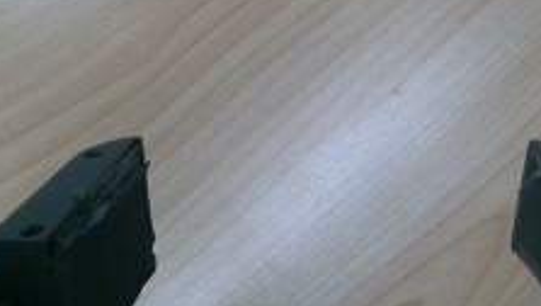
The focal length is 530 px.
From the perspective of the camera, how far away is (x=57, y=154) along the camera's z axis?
0.175 metres

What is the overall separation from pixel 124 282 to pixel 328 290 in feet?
0.237

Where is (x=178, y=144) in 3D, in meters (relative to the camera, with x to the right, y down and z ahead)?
(-0.030, -0.003, 0.175)

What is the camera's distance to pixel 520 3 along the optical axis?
0.655 feet

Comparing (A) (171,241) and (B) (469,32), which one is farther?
(B) (469,32)

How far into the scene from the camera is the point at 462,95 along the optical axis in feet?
0.591

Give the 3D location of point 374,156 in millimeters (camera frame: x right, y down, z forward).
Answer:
(34, 1, 170)

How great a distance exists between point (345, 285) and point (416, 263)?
2.2 centimetres

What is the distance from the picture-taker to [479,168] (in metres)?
0.167

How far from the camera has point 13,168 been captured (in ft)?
0.566

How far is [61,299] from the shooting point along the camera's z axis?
0.241ft

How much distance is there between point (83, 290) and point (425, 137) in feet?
0.414

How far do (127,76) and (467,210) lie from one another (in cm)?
12.3

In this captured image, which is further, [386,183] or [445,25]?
[445,25]

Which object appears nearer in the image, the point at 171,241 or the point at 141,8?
the point at 171,241

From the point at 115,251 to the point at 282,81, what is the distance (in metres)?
0.108

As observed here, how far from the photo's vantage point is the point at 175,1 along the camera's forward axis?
205 millimetres

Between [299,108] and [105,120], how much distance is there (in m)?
0.065

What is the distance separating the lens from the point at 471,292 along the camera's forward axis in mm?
148

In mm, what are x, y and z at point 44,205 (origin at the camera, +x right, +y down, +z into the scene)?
(-34, 8, 81)

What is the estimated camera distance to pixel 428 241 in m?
0.156
